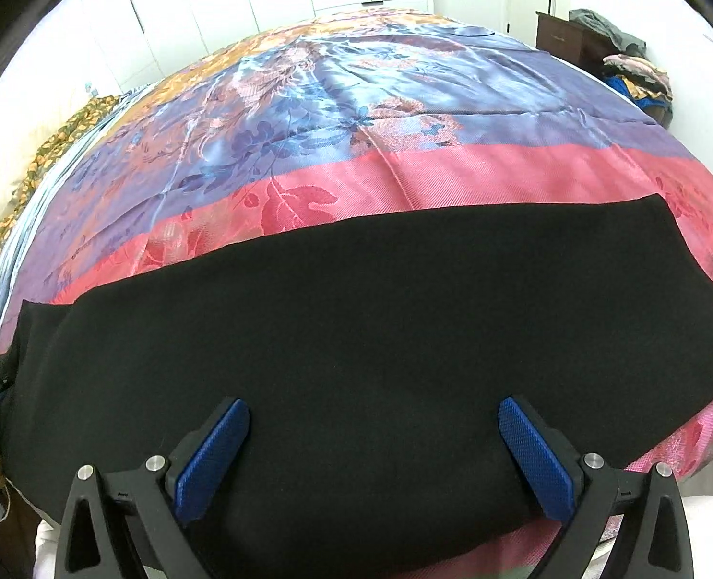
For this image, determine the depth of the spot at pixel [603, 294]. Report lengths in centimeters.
I'd estimate 10.7 centimeters.
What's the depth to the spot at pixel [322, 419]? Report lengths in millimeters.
The camera is 102 millimeters from the spot at pixel [322, 419].
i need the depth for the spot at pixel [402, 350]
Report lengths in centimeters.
Somewhere near 11.1 centimeters.
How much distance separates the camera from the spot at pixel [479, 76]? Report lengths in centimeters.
The spot at pixel [479, 76] sits about 26.2 centimeters away.
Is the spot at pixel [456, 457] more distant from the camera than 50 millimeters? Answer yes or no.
Yes
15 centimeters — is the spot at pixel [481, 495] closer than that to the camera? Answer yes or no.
Yes
